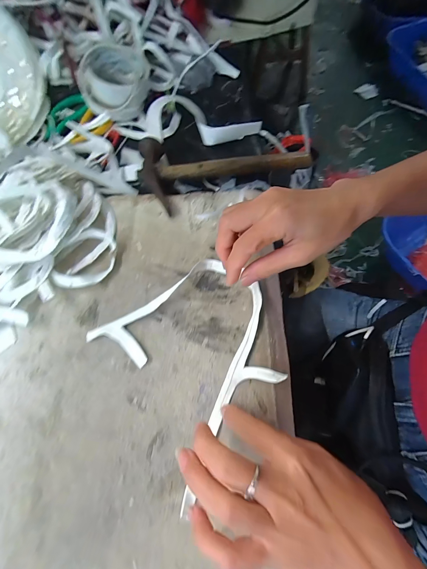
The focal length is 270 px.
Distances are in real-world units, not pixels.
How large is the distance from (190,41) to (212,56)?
0.044 metres

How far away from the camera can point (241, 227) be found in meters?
0.226

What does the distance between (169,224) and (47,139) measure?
0.269 metres

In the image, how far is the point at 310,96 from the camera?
1426 millimetres

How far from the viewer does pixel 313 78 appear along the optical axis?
156.7cm

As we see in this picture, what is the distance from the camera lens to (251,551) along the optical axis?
156 millimetres

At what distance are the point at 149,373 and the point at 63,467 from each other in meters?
0.099

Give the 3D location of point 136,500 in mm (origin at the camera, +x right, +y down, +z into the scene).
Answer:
(-60, 171, 213)

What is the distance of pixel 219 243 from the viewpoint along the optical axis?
0.786 ft

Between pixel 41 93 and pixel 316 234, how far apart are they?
1.603ft

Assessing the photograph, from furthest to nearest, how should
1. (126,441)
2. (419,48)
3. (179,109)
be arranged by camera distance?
1. (419,48)
2. (179,109)
3. (126,441)

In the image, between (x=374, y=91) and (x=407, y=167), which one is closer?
(x=407, y=167)

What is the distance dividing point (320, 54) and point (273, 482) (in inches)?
89.63

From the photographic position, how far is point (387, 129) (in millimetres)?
1351

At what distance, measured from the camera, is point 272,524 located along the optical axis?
0.499 feet

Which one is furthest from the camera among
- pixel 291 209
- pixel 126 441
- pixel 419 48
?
pixel 419 48

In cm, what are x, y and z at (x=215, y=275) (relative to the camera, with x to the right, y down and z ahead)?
(0.2, -0.9, 28.9)

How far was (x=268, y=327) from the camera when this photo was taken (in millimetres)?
266

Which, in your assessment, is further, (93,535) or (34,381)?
(34,381)

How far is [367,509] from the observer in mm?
161

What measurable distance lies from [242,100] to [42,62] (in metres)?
0.313

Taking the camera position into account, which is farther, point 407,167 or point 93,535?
point 407,167

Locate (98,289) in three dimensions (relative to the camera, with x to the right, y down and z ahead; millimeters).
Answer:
(-123, 6, 289)
